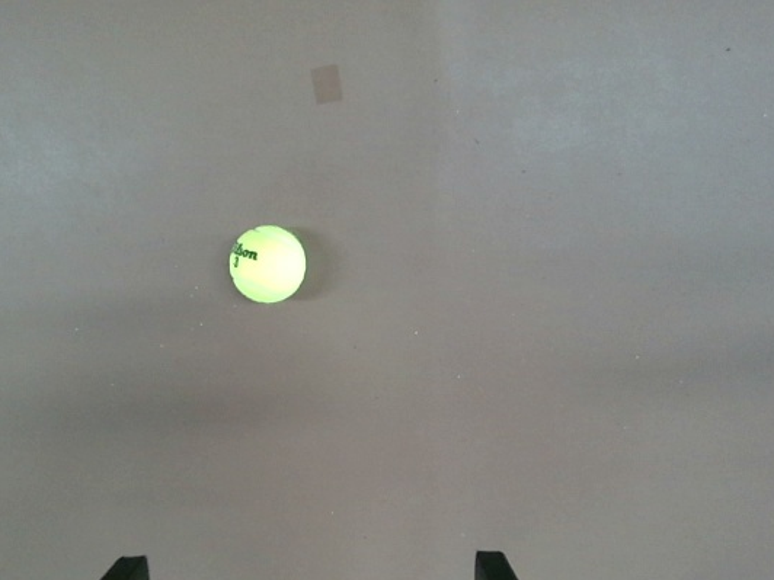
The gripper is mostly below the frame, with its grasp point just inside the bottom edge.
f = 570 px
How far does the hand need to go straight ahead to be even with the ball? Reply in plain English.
The axial distance from the jaws to the ball is 32.8 cm.
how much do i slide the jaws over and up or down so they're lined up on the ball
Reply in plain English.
To center the ball on the tool axis, the gripper moves 6.1 cm to the left and 11.1 cm up.
